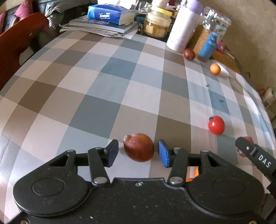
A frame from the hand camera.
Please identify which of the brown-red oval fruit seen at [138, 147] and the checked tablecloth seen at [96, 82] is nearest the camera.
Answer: The brown-red oval fruit is closer to the camera.
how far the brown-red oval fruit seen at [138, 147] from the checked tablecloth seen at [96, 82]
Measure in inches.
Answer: About 5.9 inches, straight-line.
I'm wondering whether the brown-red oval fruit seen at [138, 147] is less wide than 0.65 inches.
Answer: no
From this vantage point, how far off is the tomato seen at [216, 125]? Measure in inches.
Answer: About 8.0 inches.
